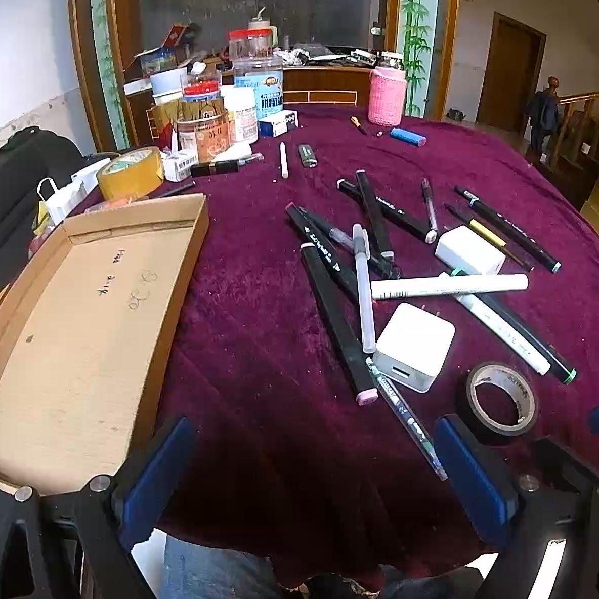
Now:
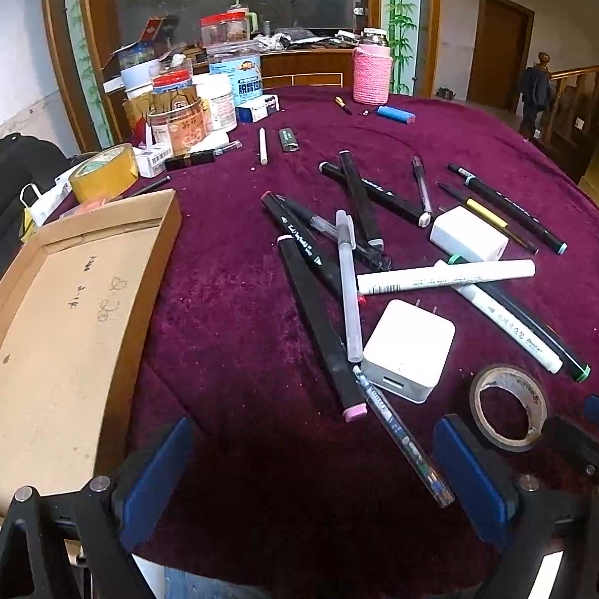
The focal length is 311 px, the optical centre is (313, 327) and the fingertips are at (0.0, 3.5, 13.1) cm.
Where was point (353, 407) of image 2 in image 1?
[365, 391]
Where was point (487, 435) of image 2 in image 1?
[482, 421]
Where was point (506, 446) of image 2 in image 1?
[498, 430]
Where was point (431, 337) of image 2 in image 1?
[434, 336]
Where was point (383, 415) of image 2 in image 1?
[392, 400]
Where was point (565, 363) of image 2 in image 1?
[553, 367]
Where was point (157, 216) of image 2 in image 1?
[188, 217]
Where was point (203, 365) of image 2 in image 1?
[231, 351]
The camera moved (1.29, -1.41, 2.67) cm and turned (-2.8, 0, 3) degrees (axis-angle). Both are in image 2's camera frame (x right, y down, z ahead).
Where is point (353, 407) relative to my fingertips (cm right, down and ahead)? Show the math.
In image 1: (365, 391)
Lens distortion: small
Corrected for the turn = (365, 391) rotated by (2.8, 0, -3) degrees = (367, 373)
Parallax in y = 373 - 407 = -34 px
Pixels from centre = 373 - 327 = 46 px
Depth = (focal length × move down - pixels from centre × move ahead) / parallax = (311 × (-1.41) - 46 × 2.67) / (-34) = (-438.51 - 122.82) / (-34) = -561.33 / (-34) = 16.5 cm
Right of the camera = (x - centre x) × depth / focal length = (353 - 313) × 16.5 / 311 = 2.1 cm
Down from the camera = (y - centre y) × depth / focal length = (407 - 327) × 16.5 / 311 = 4.2 cm
Offset = (right, down, depth) - fingertips = (2.1, 4.2, 16.5) - (0.0, 3.5, 13.1) = (2.1, 0.7, 3.4) cm
Would closing now pinch that exact spot? no
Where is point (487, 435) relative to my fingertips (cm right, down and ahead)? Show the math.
In image 1: (482, 421)
Lens distortion: too large to triangulate
Depth ≈ 13.8 cm
Right of the camera ≈ 9.1 cm
Down from the camera ≈ 5.7 cm
Offset = (right, down, depth) - fingertips = (9.1, 5.7, 13.8) - (0.0, 3.5, 13.1) = (9.1, 2.2, 0.7) cm
Would closing now pinch that exact spot? no
